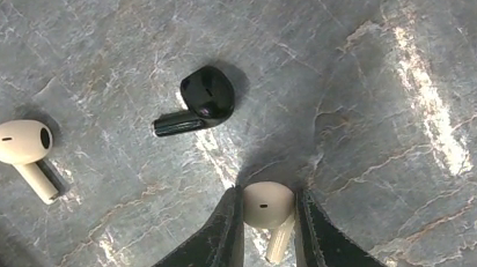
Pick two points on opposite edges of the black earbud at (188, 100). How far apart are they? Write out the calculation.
Physical size ~ 1.6 cm
Opposite edges: (180, 83), (203, 128)
Size in the image = sqrt((203 - 180)**2 + (128 - 83)**2) = 51 px
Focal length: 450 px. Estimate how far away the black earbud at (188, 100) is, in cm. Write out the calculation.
Depth = focal length * physical size / size in the image = 450 * 1.6 / 51 = 14.1 cm
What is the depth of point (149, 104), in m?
0.150
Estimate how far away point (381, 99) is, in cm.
14.0
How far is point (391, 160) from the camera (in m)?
0.145
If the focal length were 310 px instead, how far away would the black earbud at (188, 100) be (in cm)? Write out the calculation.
Depth = focal length * physical size / size in the image = 310 * 1.6 / 51 = 9.7 cm
